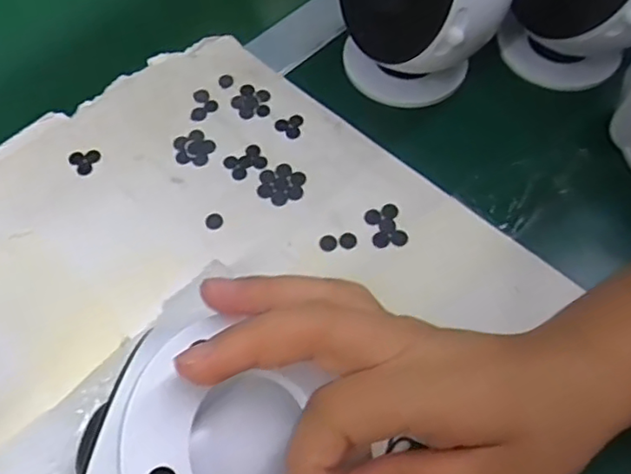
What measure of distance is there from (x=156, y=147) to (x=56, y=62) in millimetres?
806

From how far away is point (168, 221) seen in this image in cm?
36.9

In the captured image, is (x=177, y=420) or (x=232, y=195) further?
(x=232, y=195)

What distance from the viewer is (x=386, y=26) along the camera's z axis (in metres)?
0.37

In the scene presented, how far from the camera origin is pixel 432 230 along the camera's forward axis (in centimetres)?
36.8

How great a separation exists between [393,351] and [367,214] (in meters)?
0.18

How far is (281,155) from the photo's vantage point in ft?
1.28

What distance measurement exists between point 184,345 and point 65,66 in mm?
1013

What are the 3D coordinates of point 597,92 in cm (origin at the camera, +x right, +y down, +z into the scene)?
(19.4, -10.0, 42.1)

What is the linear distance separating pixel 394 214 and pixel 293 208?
6.1 cm

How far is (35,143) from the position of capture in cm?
38.8

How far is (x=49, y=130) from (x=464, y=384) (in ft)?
1.04

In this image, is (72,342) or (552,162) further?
(552,162)

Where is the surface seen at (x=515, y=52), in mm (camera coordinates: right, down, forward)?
(146, -134, 443)

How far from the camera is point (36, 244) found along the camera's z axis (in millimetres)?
357

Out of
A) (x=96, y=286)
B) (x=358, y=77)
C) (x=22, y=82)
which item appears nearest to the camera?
(x=96, y=286)

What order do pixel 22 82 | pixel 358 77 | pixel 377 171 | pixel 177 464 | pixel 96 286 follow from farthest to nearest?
1. pixel 22 82
2. pixel 358 77
3. pixel 377 171
4. pixel 96 286
5. pixel 177 464

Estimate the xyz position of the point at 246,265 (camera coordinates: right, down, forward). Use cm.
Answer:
(-4.0, 1.6, 35.3)

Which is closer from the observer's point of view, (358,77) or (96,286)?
(96,286)

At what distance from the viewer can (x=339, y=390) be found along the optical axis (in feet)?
0.60

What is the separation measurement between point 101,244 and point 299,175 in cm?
12.6

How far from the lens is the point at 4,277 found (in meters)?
0.35

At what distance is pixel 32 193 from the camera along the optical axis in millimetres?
373
